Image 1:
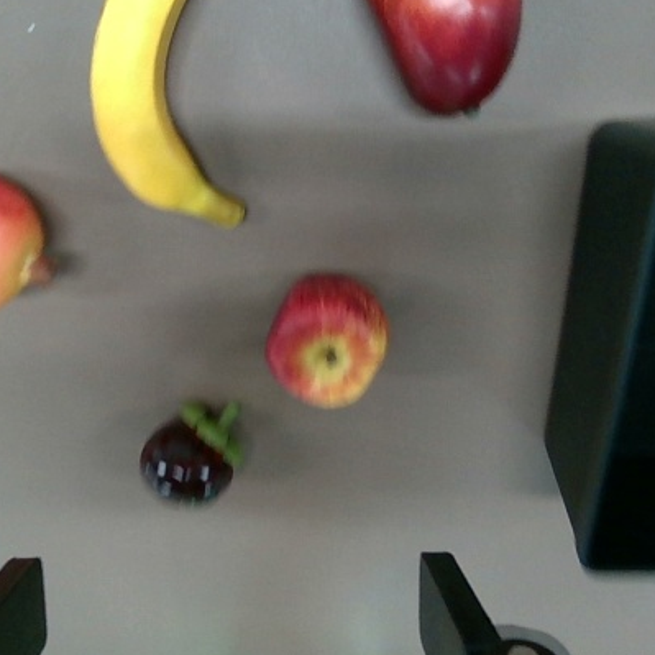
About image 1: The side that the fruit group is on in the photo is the left.
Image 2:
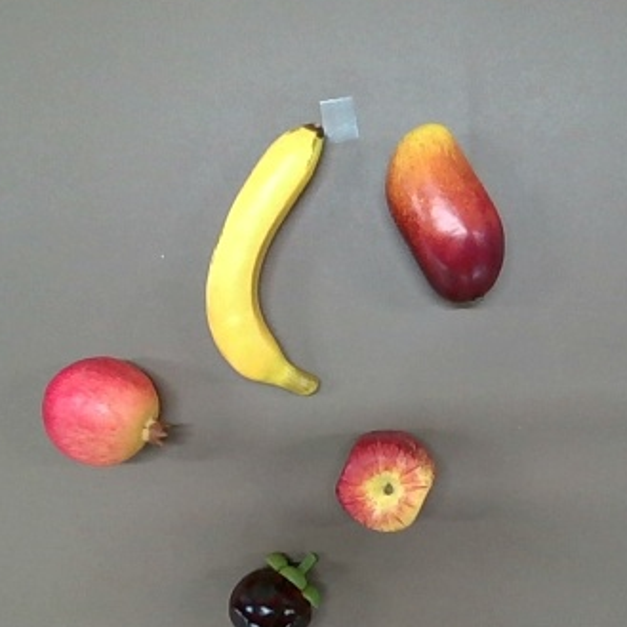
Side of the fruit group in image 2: right.
